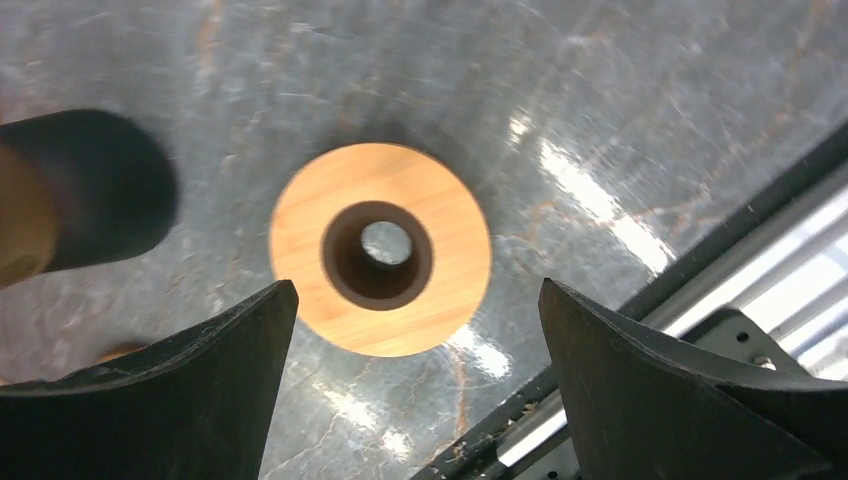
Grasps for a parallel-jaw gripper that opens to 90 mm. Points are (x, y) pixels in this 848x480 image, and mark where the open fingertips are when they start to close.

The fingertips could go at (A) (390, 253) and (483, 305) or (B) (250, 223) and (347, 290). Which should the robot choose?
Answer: A

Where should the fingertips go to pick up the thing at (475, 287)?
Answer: [[281, 176], [383, 246]]

